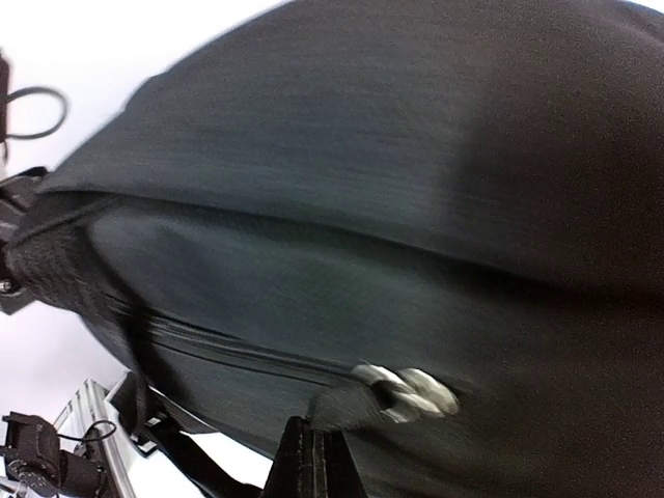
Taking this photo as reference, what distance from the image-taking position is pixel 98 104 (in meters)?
0.408

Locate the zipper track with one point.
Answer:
[227,347]

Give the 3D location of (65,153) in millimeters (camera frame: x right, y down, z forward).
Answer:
(-362, -135, 398)

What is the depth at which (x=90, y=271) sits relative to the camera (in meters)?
0.094

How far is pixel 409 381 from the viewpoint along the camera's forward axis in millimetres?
67

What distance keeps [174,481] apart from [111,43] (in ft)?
1.910

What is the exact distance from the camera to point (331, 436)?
79mm

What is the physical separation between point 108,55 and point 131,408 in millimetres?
475

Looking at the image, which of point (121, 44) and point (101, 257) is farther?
point (121, 44)

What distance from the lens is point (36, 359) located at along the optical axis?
0.427 meters

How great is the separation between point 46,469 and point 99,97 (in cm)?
48.7

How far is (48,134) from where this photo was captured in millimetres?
375

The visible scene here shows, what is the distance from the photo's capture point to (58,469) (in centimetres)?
28.2

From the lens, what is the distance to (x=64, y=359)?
18.15 inches

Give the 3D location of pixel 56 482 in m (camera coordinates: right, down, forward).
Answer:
(-0.315, 0.274, 0.274)

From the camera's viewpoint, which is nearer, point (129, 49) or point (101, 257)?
point (101, 257)

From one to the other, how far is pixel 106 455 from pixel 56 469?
0.365 ft
